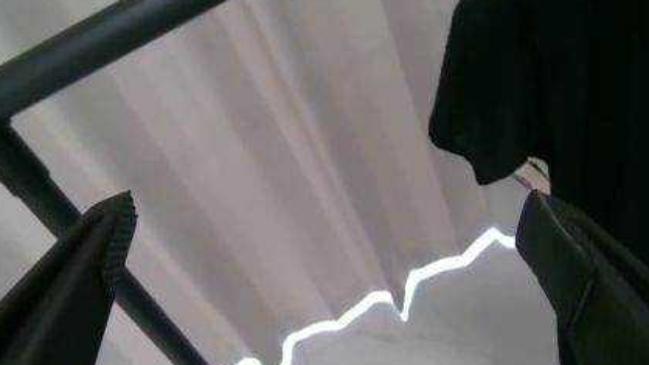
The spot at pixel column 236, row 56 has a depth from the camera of 41.7 inches.
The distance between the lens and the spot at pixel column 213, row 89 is 42.2 inches.
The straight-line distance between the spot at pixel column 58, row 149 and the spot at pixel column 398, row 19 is 30.2 inches.
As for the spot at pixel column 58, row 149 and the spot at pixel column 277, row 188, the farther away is the spot at pixel column 277, row 188.
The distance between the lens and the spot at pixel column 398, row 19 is 44.0 inches.
